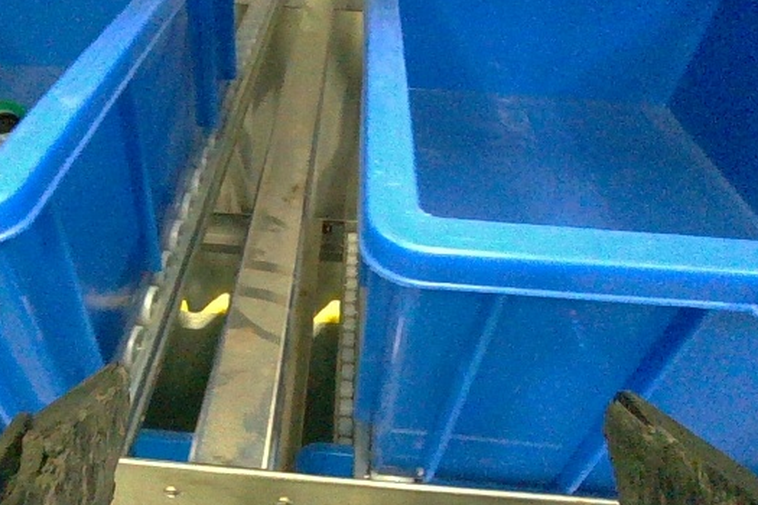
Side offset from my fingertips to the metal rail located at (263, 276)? 4.0 centimetres to the left
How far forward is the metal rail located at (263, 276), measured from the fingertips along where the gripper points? 24.2 centimetres
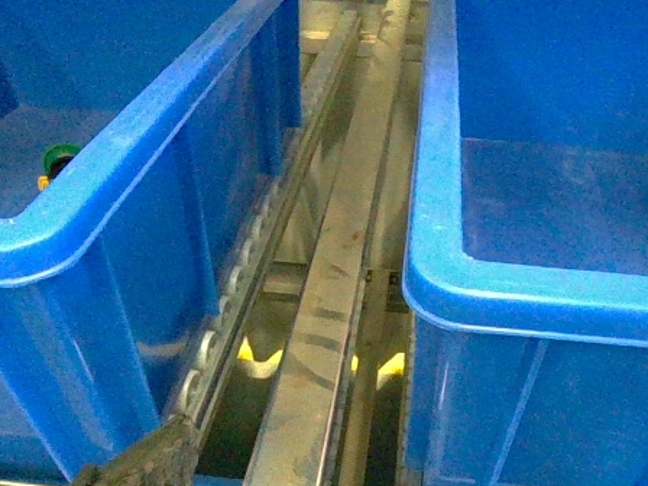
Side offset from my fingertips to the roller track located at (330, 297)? 4.2 centimetres to the left
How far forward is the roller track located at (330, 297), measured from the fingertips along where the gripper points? 27.2 centimetres
